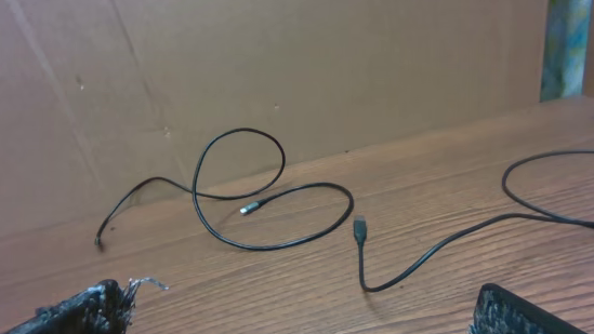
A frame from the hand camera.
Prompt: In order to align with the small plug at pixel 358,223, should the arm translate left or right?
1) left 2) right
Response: 2

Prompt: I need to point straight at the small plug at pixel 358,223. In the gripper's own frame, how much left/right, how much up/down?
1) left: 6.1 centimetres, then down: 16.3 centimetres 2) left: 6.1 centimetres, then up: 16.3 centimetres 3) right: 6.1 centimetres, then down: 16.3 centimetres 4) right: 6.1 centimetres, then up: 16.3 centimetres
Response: 3

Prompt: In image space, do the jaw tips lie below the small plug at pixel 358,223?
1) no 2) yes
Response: 2

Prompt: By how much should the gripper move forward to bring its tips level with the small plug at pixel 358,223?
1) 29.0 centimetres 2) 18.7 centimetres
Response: 1

